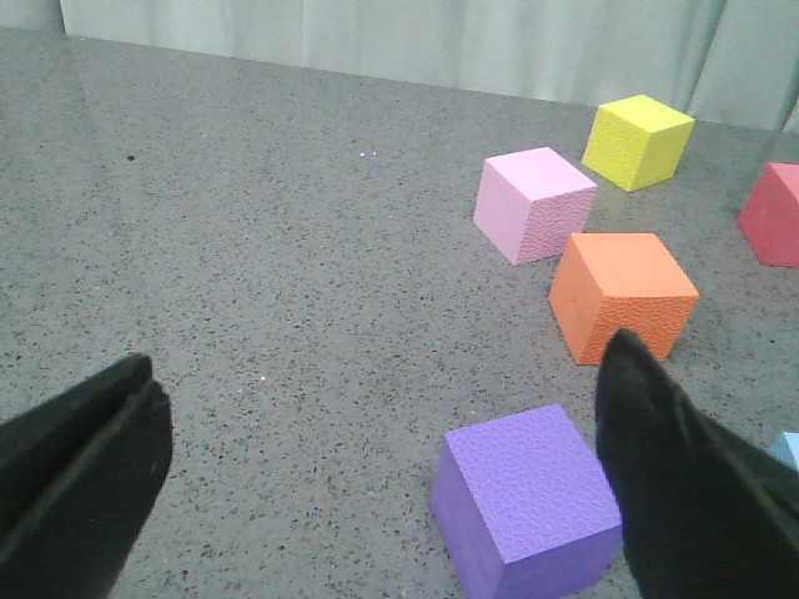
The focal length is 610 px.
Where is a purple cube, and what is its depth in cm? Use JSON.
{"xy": [526, 511], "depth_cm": 24.6}
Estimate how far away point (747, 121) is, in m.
0.693
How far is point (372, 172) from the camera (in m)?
0.553
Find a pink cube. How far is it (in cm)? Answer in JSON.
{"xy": [533, 196], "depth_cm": 43.0}
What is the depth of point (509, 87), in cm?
71.0
